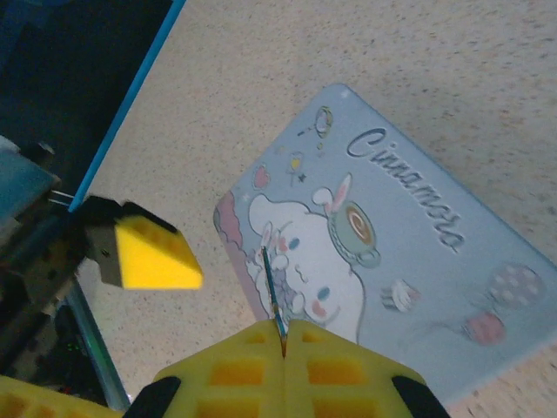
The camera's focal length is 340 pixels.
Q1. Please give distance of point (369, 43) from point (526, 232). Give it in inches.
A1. 8.2 in

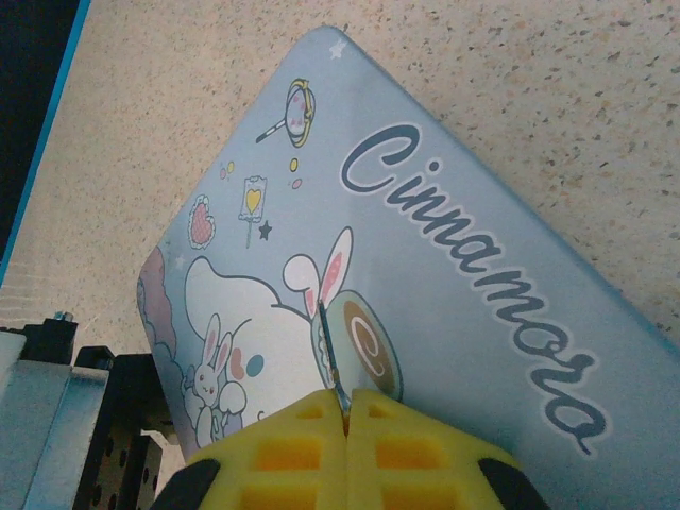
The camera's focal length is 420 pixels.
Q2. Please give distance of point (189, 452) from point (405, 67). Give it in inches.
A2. 7.2 in

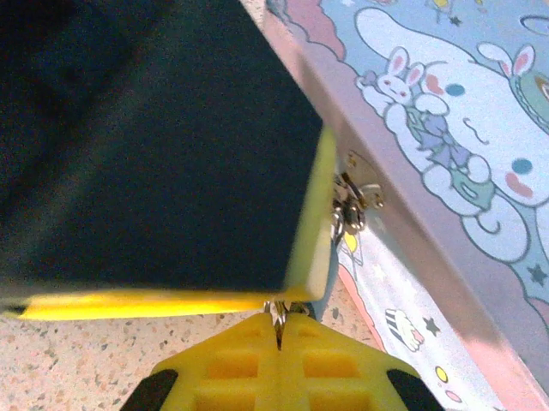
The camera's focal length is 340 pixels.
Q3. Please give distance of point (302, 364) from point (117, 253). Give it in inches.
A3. 1.7 in

